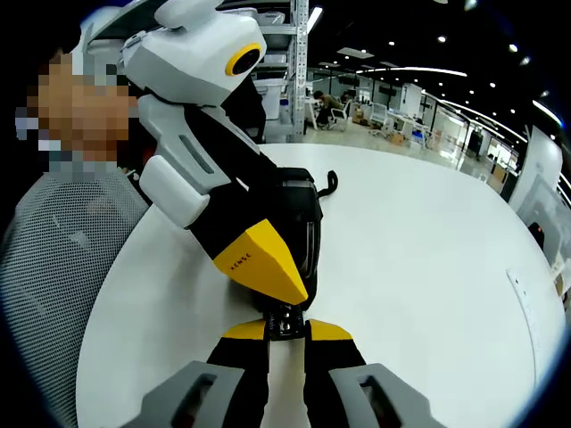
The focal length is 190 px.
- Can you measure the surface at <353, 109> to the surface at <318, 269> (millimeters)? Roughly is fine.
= 5289
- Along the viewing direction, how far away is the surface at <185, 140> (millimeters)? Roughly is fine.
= 75
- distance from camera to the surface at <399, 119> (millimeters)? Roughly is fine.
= 3412
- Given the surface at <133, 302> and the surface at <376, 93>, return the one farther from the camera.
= surface at <376, 93>
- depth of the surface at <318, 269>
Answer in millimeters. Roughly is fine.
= 170
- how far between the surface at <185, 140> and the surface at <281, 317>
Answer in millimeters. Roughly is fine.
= 119
